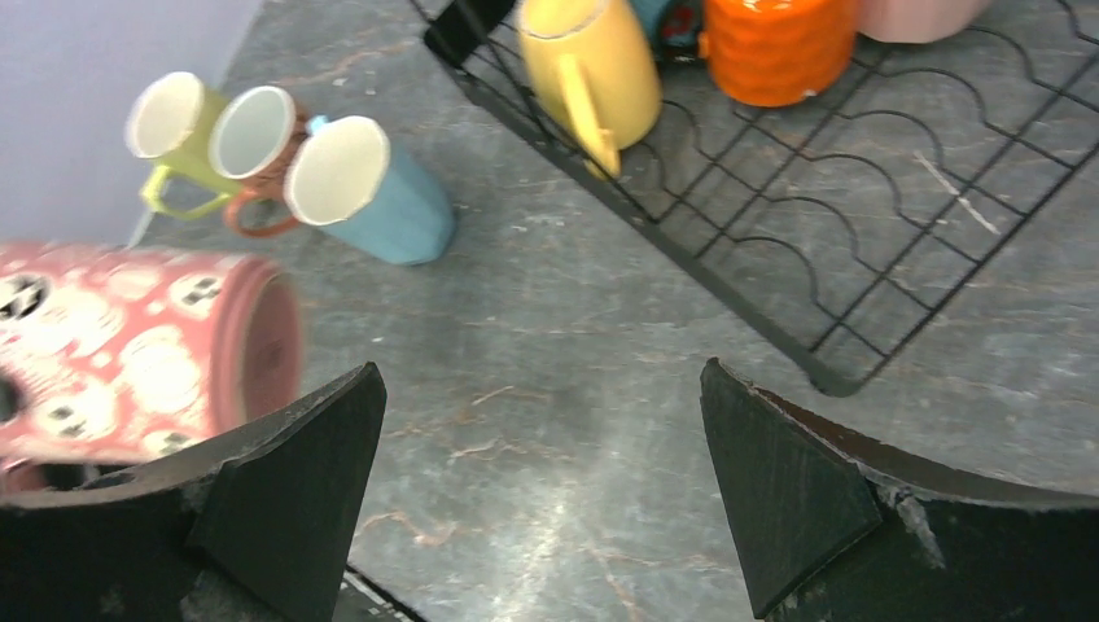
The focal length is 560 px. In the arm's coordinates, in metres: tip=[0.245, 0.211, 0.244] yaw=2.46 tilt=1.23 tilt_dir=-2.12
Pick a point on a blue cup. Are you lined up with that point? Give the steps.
Blue cup: at (376, 188)
Spot straight below the gripper: (675, 445)
Error right in the picture ≈ -0.161 m
Error up in the picture ≈ 0.159 m
Picture right, in the arm's axes = (cos(yaw), sin(yaw)) = (cos(2.46), sin(2.46)) = (-0.777, 0.630)
Picture up, in the arm's axes = (-sin(yaw), cos(yaw)) = (-0.630, -0.777)
Move = error right × picture right + error up × picture up = -0.161 × (-0.777, 0.630) + 0.159 × (-0.630, -0.777) = (0.025, -0.225) m
Target = tip + move = (0.245, 0.211) + (0.025, -0.225) = (0.270, -0.014) m
Length of the move = √(0.025² + (-0.225)²) = 0.226 m
Lined up (within 0.02 m)? 0.226 ≥ 0.02, so no
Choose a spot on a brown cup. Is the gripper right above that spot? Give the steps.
Brown cup: at (253, 136)
Spot straight below the gripper: (675, 445)
Error right in the picture ≈ -0.298 m
Error up in the picture ≈ 0.242 m
Picture right, in the arm's axes = (cos(yaw), sin(yaw)) = (cos(2.46), sin(2.46)) = (-0.777, 0.630)
Picture up, in the arm's axes = (-sin(yaw), cos(yaw)) = (-0.630, -0.777)
Move = error right × picture right + error up × picture up = -0.298 × (-0.777, 0.630) + 0.242 × (-0.630, -0.777) = (0.079, -0.376) m
Target = tip + move = (0.245, 0.211) + (0.079, -0.376) = (0.324, -0.165) m
Length of the move = √(0.079² + (-0.376)²) = 0.384 m
Lined up (within 0.02 m)? 0.384 ≥ 0.02, so no
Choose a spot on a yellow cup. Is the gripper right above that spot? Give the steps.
Yellow cup: at (590, 65)
Spot straight below the gripper: (675, 445)
Error right in the picture ≈ -0.016 m
Error up in the picture ≈ 0.211 m
Picture right, in the arm's axes = (cos(yaw), sin(yaw)) = (cos(2.46), sin(2.46)) = (-0.777, 0.630)
Picture up, in the arm's axes = (-sin(yaw), cos(yaw)) = (-0.630, -0.777)
Move = error right × picture right + error up × picture up = -0.016 × (-0.777, 0.630) + 0.211 × (-0.630, -0.777) = (-0.120, -0.174) m
Target = tip + move = (0.245, 0.211) + (-0.120, -0.174) = (0.125, 0.037) m
Length of the move = √((-0.120)² + (-0.174)²) = 0.211 m
Lined up (within 0.02 m)? 0.211 ≥ 0.02, so no
